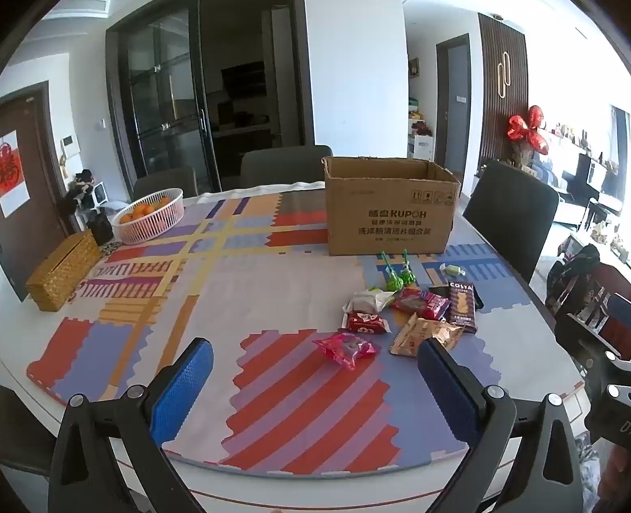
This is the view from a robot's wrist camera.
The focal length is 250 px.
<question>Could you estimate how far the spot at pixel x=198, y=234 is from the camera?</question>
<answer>571 mm</answer>
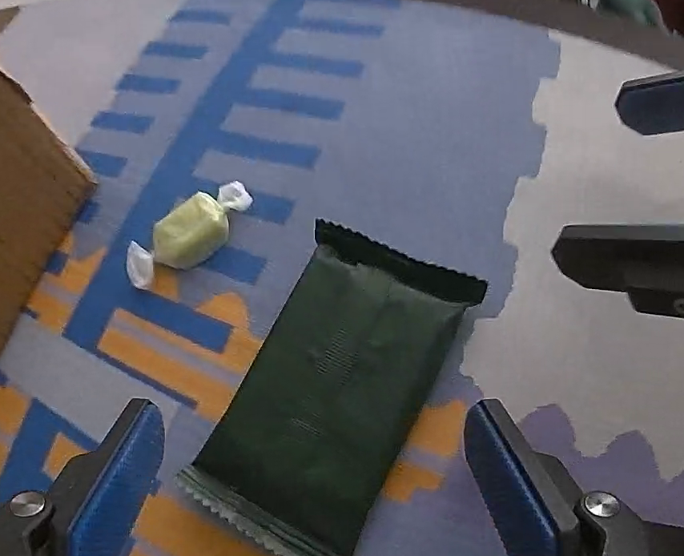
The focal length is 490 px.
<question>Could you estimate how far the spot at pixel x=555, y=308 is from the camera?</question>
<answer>138 mm</answer>
